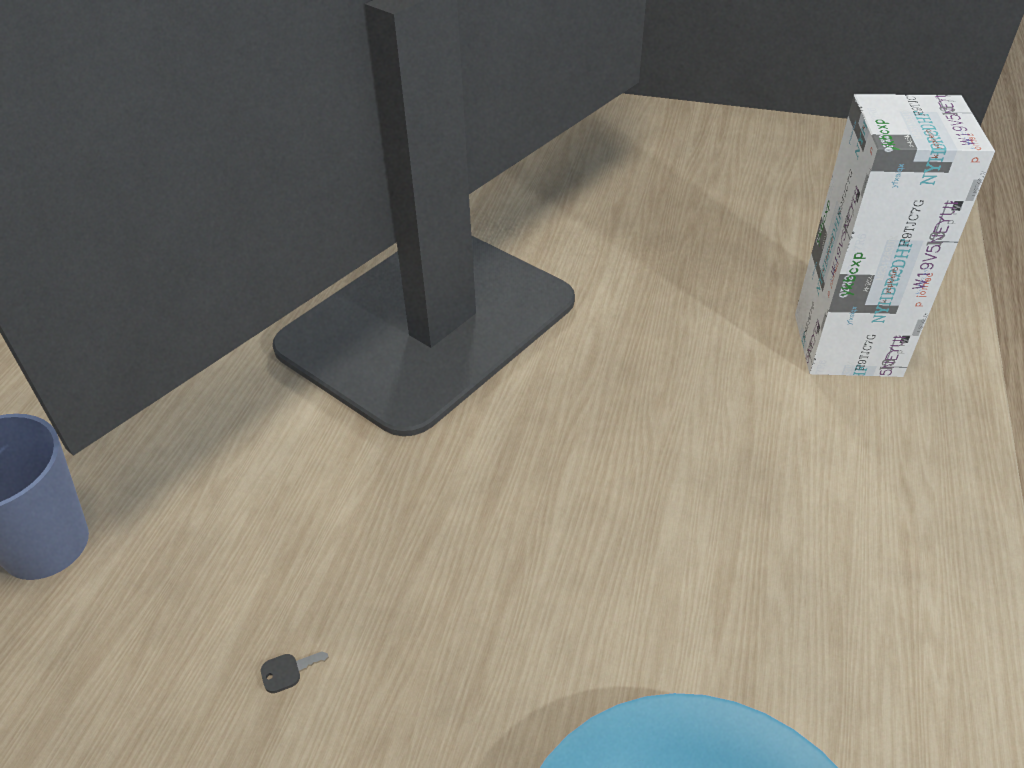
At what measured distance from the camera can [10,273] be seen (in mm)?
450

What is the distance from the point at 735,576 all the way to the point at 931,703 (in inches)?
5.13

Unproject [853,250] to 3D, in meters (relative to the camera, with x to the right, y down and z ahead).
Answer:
(0.237, -0.093, 0.624)

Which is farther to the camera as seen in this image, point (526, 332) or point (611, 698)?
point (526, 332)

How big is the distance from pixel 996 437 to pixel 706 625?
28.0cm

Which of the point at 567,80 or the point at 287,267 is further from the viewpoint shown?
the point at 567,80

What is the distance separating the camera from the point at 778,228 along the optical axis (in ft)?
2.787

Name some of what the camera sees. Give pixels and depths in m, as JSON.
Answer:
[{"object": "key", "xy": [287, 670], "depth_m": 0.538}, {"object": "monitor", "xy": [280, 190], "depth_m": 0.563}]

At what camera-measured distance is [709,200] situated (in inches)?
34.82

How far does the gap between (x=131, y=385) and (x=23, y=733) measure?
208 mm

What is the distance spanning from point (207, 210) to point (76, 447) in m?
0.159

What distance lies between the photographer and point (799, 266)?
0.808 metres

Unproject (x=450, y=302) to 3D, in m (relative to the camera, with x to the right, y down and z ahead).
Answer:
(-0.049, -0.065, 0.718)

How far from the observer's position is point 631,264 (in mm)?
815

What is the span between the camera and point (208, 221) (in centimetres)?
53.0

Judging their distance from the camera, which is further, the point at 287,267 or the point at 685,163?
the point at 685,163

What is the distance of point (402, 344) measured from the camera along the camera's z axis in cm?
73.0

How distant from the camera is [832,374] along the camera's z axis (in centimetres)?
70.9
